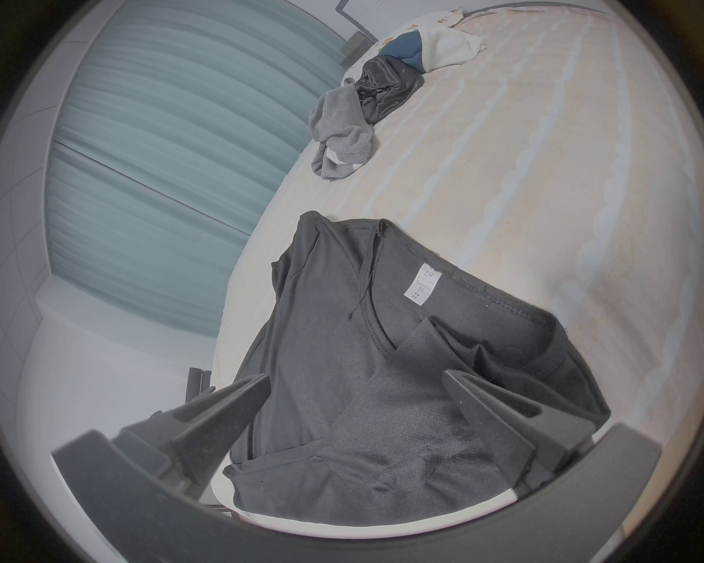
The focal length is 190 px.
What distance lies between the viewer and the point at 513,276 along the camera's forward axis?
99 millimetres

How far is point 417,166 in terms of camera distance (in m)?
0.20

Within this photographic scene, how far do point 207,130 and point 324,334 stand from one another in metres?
1.64

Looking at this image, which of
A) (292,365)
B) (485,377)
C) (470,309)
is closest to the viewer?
(485,377)

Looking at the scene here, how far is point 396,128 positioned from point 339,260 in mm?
258

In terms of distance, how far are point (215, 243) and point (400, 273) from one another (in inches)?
70.81

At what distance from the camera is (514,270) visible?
0.325 feet

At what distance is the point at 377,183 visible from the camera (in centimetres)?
24.7

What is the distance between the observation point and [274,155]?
1.17 m

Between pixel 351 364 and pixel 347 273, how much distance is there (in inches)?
3.90

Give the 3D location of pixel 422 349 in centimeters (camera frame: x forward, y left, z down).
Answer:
(11.9, -4.8, 4.5)

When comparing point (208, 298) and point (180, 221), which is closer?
point (180, 221)

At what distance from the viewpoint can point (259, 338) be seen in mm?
357

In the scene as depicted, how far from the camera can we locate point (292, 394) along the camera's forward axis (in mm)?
213

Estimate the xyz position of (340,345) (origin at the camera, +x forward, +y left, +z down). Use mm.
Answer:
(185, 11, 64)

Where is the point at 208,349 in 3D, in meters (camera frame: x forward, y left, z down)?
(2.066, 1.897, 0.898)

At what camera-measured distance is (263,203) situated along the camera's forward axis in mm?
1363

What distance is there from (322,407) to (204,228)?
176.6cm

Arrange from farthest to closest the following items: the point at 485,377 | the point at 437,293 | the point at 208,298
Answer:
the point at 208,298 > the point at 437,293 > the point at 485,377

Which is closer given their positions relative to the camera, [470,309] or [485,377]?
[485,377]

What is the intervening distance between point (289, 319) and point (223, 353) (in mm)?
647

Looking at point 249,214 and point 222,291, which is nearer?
point 249,214

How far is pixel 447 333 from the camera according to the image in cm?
11.5
